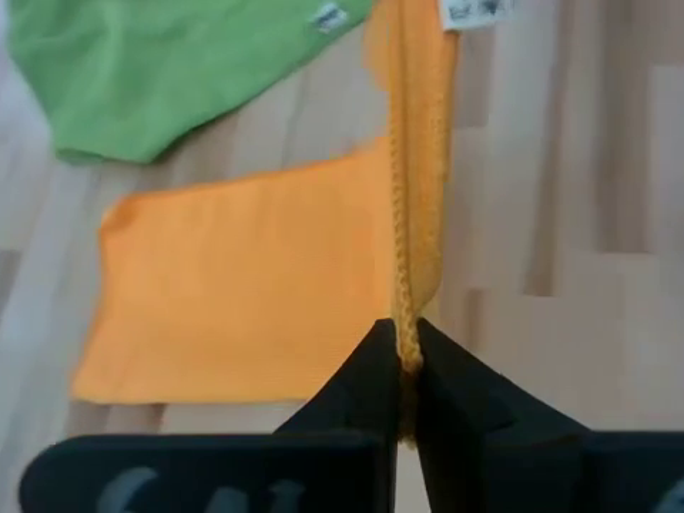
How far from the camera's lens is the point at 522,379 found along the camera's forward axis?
0.755ft

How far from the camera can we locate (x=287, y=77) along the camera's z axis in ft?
1.053

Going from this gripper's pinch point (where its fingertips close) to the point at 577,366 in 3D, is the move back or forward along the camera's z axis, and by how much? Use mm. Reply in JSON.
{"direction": "forward", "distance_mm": 115}

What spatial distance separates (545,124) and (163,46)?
0.284 m

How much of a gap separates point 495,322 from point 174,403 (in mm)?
201

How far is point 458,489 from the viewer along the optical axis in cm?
6.6

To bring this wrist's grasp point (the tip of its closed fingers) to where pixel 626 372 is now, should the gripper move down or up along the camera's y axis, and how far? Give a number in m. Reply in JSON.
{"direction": "down", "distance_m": 0.036}

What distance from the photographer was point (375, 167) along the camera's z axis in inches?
11.10

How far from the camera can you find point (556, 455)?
0.127 ft

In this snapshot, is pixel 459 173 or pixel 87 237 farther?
pixel 87 237

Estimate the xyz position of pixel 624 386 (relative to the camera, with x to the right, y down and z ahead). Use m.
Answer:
(0.136, 0.063, 0.215)

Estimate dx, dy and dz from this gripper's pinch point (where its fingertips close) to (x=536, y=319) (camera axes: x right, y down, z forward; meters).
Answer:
(0.087, 0.012, 0.126)

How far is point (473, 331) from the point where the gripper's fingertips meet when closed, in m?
0.147

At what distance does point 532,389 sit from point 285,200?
180 millimetres

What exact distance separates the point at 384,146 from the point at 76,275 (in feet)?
0.802

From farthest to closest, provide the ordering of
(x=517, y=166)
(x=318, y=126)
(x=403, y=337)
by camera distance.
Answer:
(x=318, y=126) > (x=517, y=166) > (x=403, y=337)

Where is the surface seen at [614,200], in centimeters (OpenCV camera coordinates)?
(14.1, -2.9, 23.3)

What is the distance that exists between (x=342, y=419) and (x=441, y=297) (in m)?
0.199

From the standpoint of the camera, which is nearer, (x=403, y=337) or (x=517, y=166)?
(x=403, y=337)

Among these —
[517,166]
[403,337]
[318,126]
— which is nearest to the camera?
[403,337]

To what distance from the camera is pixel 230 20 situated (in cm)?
34.5

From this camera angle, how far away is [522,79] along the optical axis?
0.265 metres

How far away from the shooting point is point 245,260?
0.294 meters

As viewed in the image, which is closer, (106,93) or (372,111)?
(372,111)

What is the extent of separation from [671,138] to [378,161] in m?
0.156

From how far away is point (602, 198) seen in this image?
23.6 centimetres

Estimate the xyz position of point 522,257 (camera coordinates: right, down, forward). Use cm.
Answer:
(9.6, 0.0, 24.4)
